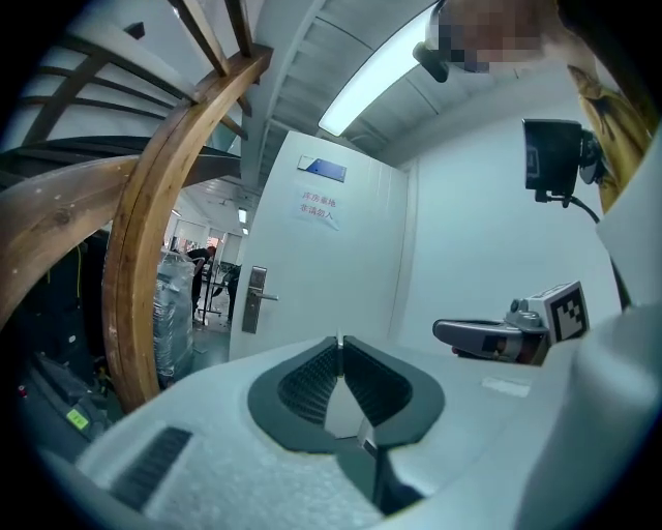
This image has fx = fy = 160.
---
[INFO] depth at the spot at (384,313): 35.3 in.
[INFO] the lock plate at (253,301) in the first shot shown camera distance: 27.5 in.
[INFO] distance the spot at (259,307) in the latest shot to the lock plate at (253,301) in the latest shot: 1.6 in.
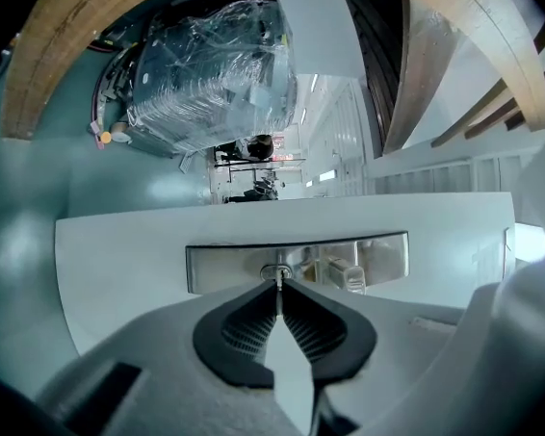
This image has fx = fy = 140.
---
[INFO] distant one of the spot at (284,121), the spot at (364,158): The spot at (364,158).
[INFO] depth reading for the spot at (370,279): 6.7 in.
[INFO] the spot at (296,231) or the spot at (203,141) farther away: The spot at (203,141).
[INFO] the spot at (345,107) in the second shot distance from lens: 93.4 in.
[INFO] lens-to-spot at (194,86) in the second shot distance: 16.3 in.
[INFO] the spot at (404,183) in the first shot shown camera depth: 38.9 in.
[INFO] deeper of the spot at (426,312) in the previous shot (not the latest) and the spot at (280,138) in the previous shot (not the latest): The spot at (280,138) in the previous shot (not the latest).
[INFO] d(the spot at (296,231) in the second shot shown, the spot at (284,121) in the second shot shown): 32.5 in.
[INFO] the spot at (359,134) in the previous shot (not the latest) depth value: 48.5 in.
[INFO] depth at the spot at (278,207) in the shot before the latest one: 29.9 in.
